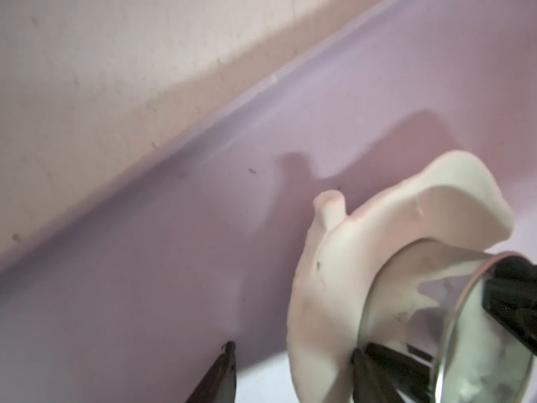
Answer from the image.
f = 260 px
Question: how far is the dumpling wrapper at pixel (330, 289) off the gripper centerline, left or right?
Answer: right by 13 millimeters

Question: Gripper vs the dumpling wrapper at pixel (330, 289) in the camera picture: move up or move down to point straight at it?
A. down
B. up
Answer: B.

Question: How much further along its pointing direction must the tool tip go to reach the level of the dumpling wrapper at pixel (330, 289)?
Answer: 8 millimeters

